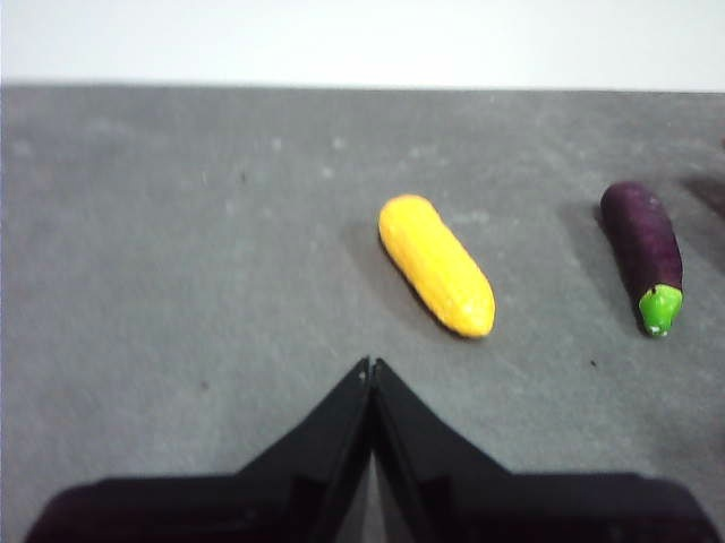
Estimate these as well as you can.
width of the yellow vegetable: 1.7 in
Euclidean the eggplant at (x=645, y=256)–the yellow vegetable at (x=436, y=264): 5.8 in
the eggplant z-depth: 13.8 in
